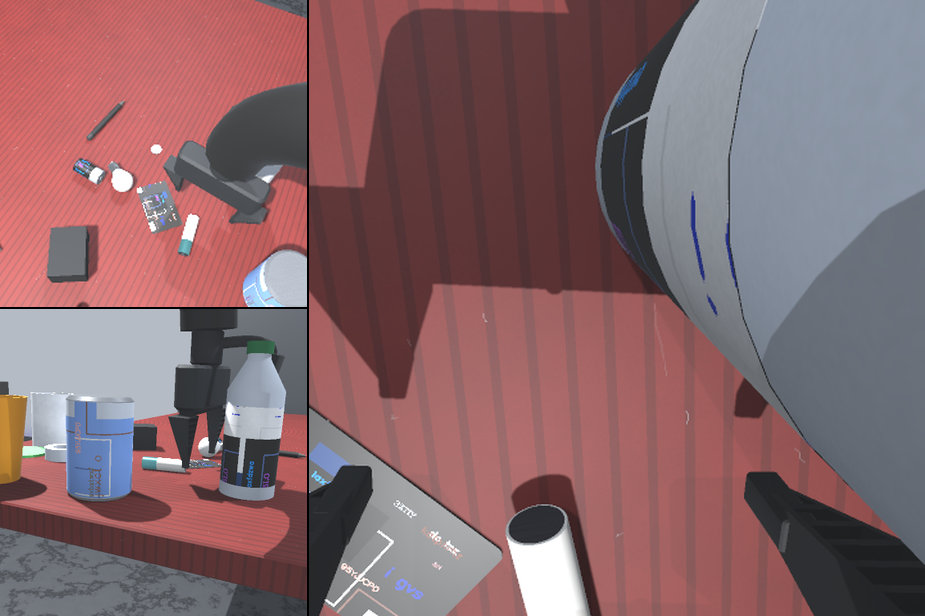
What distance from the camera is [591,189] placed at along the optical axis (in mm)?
141

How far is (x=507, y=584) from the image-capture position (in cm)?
16.8

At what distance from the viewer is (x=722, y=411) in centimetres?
16.2

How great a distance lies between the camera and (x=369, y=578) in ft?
0.529

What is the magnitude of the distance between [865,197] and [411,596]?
187 millimetres

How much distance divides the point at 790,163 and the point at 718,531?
162 mm

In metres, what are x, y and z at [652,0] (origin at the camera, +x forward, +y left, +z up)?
(0.132, -0.008, 0.073)

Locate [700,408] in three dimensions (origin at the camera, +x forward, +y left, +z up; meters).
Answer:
(0.161, -0.023, -0.029)

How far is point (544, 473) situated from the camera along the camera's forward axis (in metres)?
0.160

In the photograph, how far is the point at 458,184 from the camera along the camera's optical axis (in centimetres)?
13.6

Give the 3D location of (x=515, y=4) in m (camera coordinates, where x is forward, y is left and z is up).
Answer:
(0.128, 0.025, 0.073)

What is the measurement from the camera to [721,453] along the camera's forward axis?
165 mm

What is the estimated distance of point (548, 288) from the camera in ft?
0.480

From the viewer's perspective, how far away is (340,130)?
0.129 m
